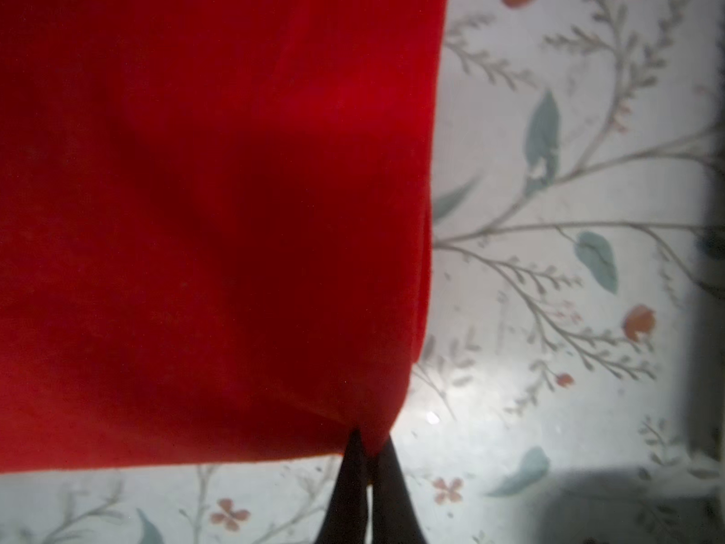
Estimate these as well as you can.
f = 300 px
- Can you estimate how far the surface at 472,76 is from the surface at 429,258? Round it. Tell me briefly.
- Straight-line distance, the surface at 429,258 to the surface at 472,76: 5 centimetres.
- Tell me if the surface at 394,64 is beyond 20 centimetres from the camera. (yes/no)
- No
- Give the depth of the surface at 413,85 relative to the camera. Round it. Tell me briefly.
- From where the picture was taken, the surface at 413,85 is about 9 centimetres away.
- Give me the depth of the surface at 429,258. Round it. Tell me briefly.
- Looking through the camera, the surface at 429,258 is about 10 centimetres away.
